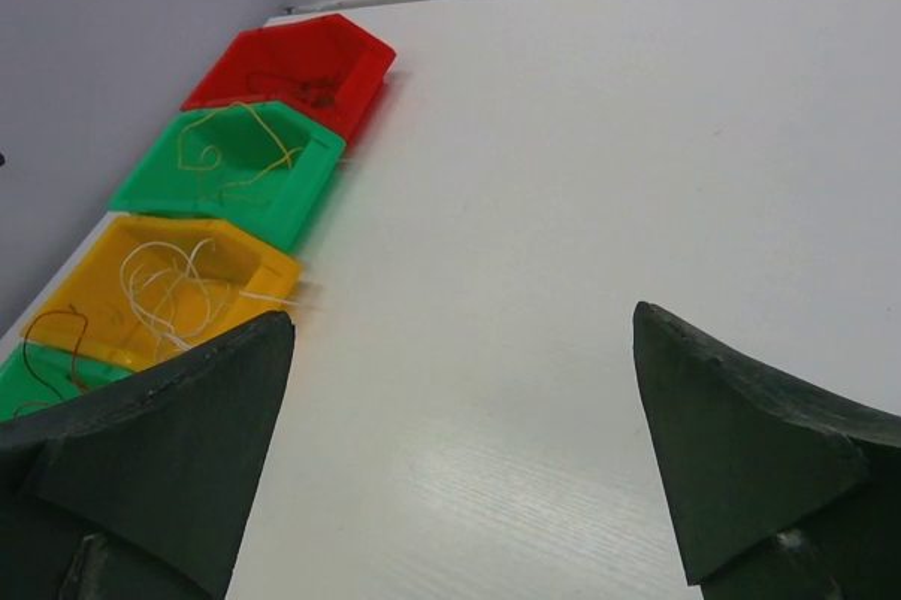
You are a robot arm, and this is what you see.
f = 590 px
Q1. Determine how far the end effector tips are from the yellow plastic bin @ (197, 275). (Unit: cm)
A1. 43.6 cm

